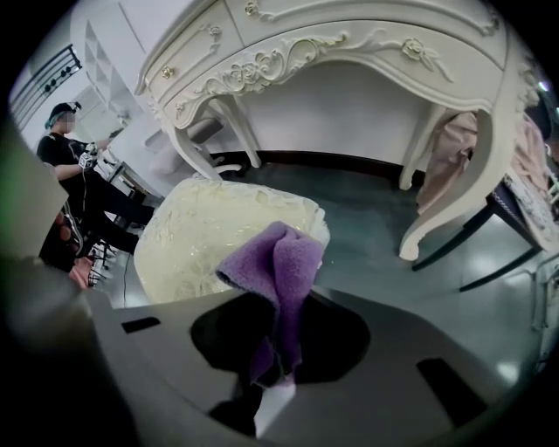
farther of point x=342, y=273 and point x=272, y=118: point x=272, y=118
which farther point x=196, y=247 vs point x=328, y=230: point x=328, y=230
point x=338, y=201 or point x=333, y=243 farther away: point x=338, y=201
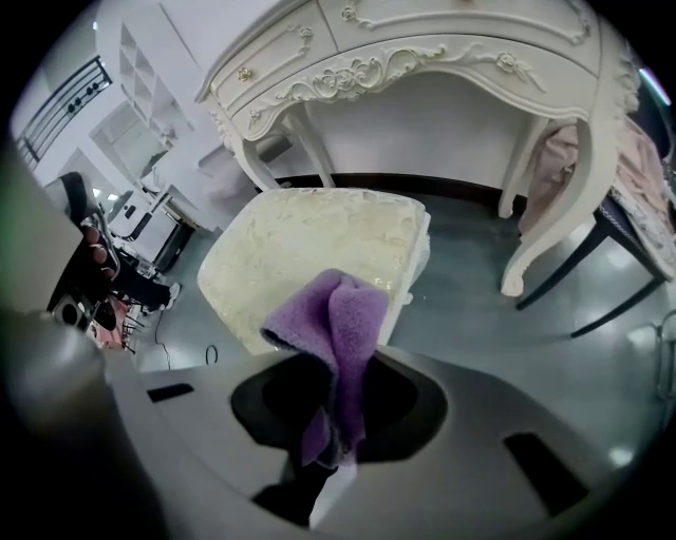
farther of point x=246, y=288 and point x=353, y=134: point x=353, y=134
which farther point x=333, y=225 vs point x=410, y=135: point x=410, y=135
point x=437, y=293 or point x=274, y=290 farther away: point x=437, y=293
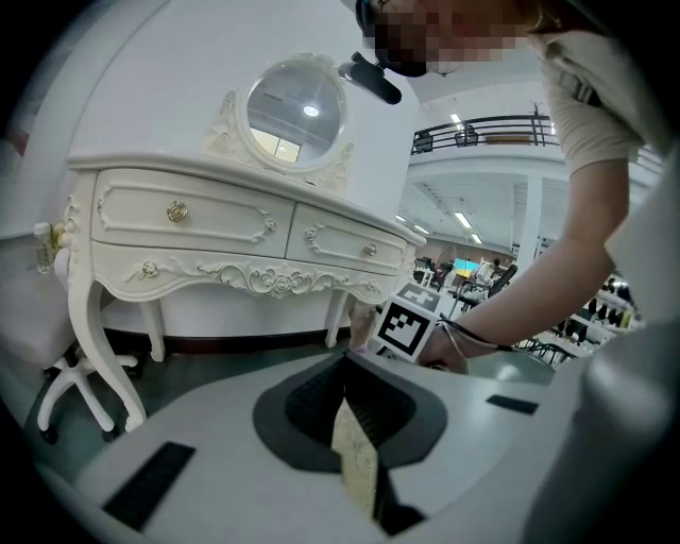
farther of point x=410, y=167 and point x=463, y=215: point x=463, y=215
which farther point x=334, y=286 vs point x=404, y=256: point x=404, y=256
point x=386, y=278 or point x=410, y=185 farther away: point x=410, y=185
